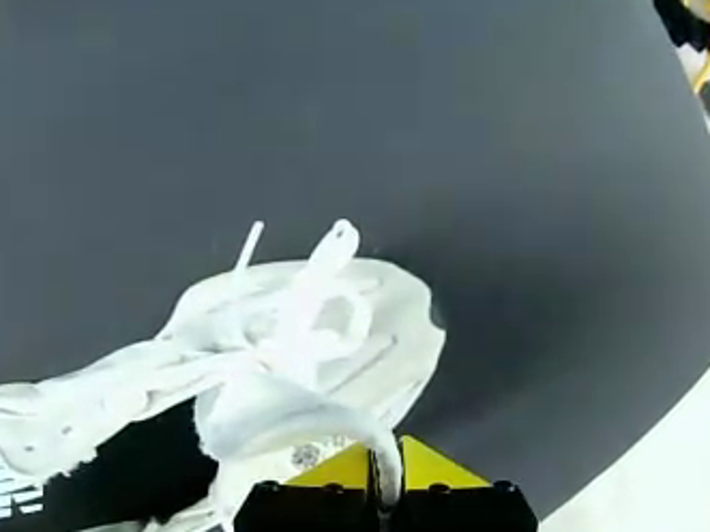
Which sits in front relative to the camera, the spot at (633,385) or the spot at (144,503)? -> The spot at (144,503).
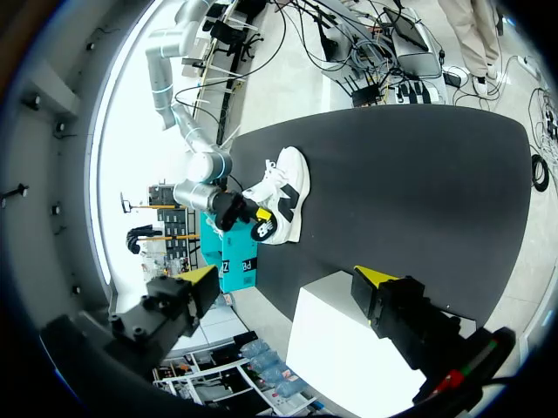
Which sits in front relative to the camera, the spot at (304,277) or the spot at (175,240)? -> The spot at (304,277).
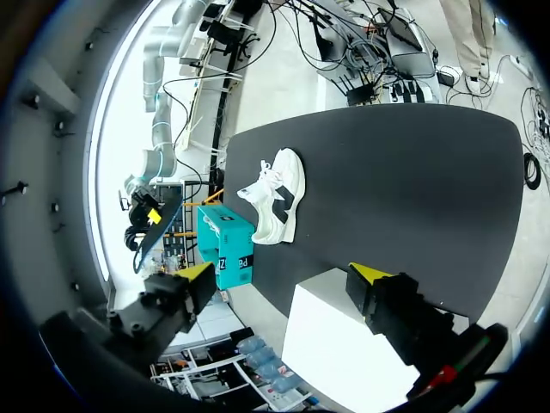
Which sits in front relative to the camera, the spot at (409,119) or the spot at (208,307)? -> The spot at (409,119).
